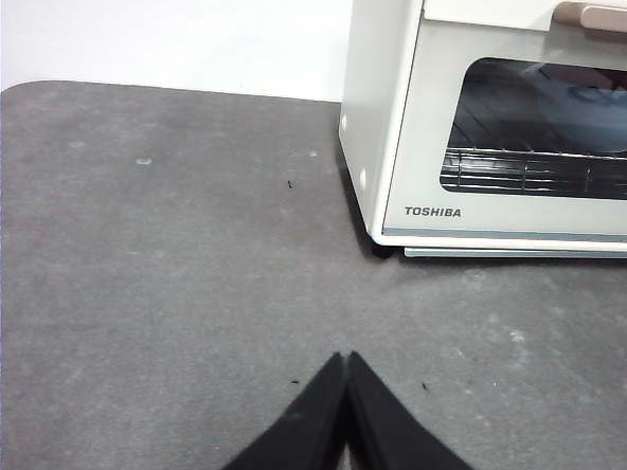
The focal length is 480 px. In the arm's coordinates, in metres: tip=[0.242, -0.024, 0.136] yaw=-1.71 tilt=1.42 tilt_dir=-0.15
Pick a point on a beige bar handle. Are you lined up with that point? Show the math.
Beige bar handle: pixel (591, 16)
Spot straight below the gripper: below the image
Gap right in the image: about 0.118 m
Gap up in the image: about 0.182 m
Image right, in the arm's axes = (cos(yaw), sin(yaw)) = (cos(-1.71), sin(-1.71)) = (-0.139, -0.990)
Image up, in the arm's axes = (-sin(yaw), cos(yaw)) = (0.990, -0.139)
Move = gap right * image right + gap up * image up = 0.118 * (-0.139, -0.990) + 0.182 * (0.990, -0.139) = (0.164, -0.142) m
New position = tip + move = (0.242, -0.024) + (0.164, -0.142) = (0.406, -0.166) m
Length of the move = sqrt(0.164^2 + (-0.142)^2) = 0.217 m
Lined up (within 0.02 m)? 0.217 >= 0.02, so no
